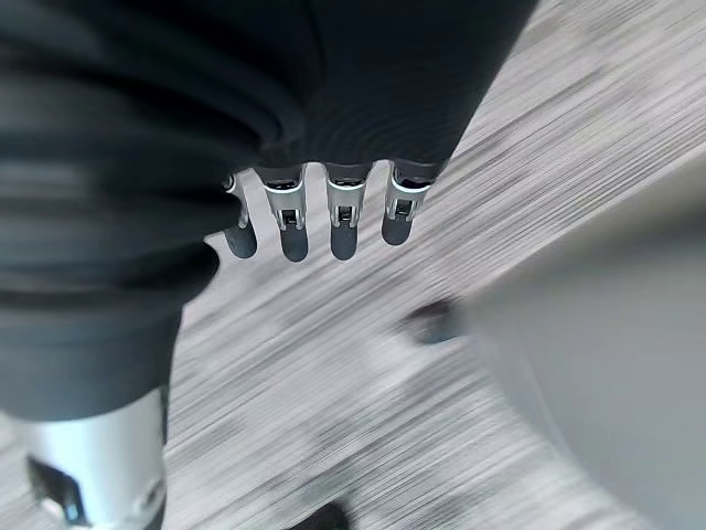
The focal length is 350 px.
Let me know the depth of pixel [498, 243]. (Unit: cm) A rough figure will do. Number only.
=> 57
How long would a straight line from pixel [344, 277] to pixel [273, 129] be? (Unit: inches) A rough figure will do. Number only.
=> 21
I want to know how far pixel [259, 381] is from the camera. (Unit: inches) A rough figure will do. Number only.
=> 25
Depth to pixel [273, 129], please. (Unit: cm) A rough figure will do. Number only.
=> 6
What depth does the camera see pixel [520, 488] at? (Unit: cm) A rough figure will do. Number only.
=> 60
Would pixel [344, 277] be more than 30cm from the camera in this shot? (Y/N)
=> Y
